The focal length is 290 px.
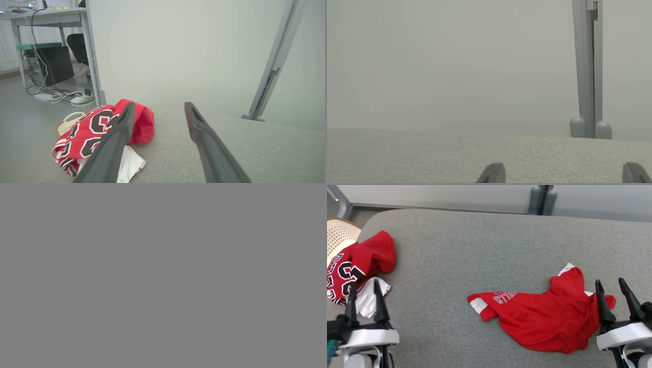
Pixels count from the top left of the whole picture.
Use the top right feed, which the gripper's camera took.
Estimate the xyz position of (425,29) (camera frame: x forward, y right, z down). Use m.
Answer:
(0.797, -0.148, -0.145)

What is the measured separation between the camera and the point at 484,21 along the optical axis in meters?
0.715

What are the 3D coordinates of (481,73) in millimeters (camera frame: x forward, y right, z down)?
(777, -18, -43)

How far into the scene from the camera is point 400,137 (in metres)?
0.511

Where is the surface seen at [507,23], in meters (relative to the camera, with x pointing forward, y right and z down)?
(0.691, 0.042, -0.148)

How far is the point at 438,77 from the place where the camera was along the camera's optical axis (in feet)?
2.776

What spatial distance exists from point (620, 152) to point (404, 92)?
2.327ft

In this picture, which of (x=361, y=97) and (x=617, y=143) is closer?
(x=617, y=143)

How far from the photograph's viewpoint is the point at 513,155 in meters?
0.378

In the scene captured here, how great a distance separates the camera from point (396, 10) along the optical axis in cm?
81.5

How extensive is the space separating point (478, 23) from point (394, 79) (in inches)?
13.05

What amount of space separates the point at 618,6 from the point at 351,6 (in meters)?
0.661

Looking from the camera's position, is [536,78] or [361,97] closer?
[536,78]

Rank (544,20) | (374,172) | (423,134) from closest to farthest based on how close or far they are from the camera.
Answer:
1. (374,172)
2. (423,134)
3. (544,20)

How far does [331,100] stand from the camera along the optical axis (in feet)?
3.552

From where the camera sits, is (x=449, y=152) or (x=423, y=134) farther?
(x=423, y=134)

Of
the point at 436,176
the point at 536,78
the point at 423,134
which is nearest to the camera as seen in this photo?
the point at 436,176

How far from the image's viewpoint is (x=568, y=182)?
0.299 m

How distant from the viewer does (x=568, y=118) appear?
717 millimetres

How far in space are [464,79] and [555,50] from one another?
26.4cm

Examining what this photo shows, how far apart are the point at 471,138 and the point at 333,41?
666 millimetres

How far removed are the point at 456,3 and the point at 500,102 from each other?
0.248m

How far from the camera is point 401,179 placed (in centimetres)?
37.5
